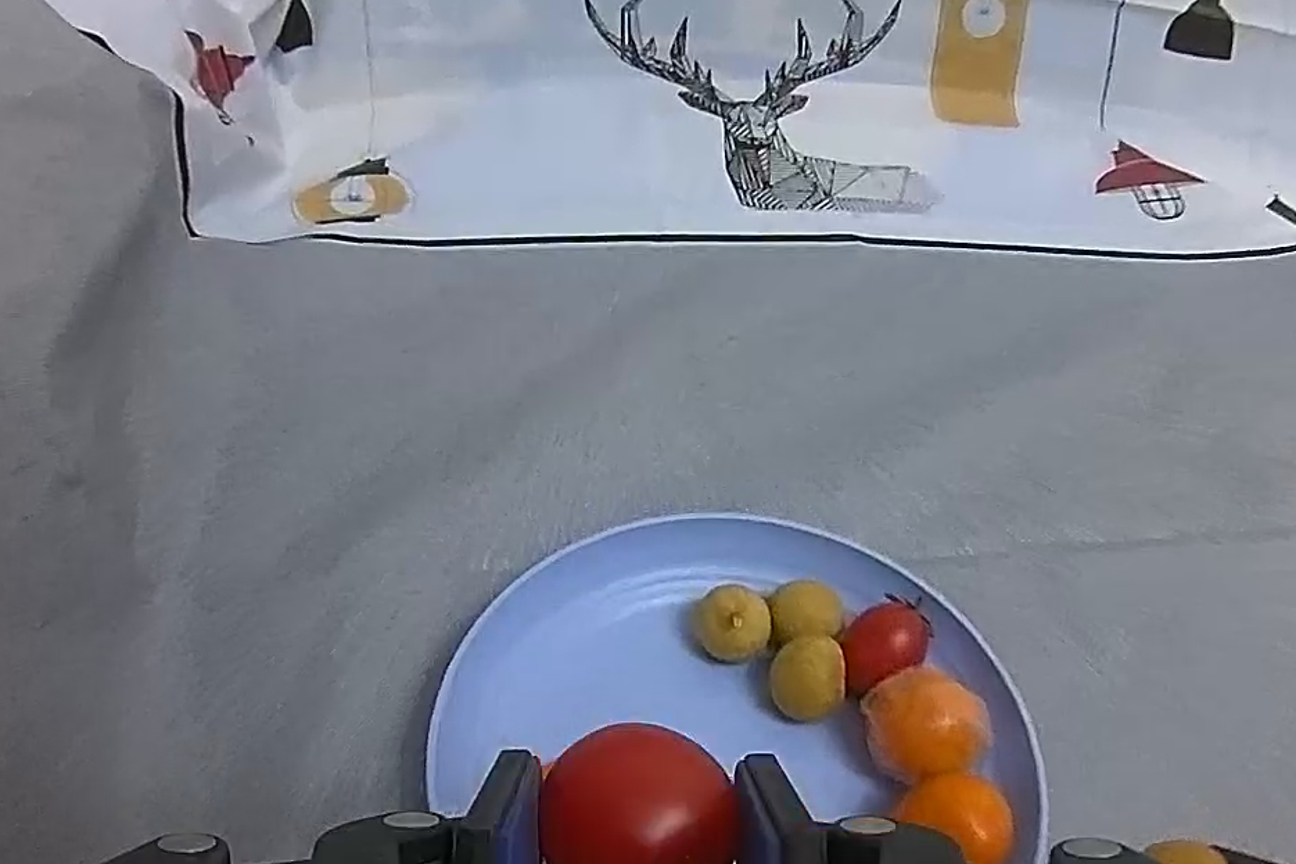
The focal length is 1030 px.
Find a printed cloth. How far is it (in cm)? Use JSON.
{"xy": [814, 85], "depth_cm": 59.4}
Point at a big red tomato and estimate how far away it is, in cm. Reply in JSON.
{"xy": [641, 823], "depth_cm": 12.9}
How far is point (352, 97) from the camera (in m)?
0.562
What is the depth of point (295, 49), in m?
0.538
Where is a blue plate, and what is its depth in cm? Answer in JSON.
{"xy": [564, 626], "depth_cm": 34.9}
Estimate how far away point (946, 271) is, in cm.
51.3
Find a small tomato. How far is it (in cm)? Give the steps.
Position in the image: (883, 642)
Edges: (845, 664), (925, 619)
Size in pixels = √((925 − 845)² + (664 − 619)²) = 92 px
Physical size ≈ 3.2 cm
Depth = focal length × physical size / size in pixels = 1030 × 3.2 / 92 = 35.8 cm
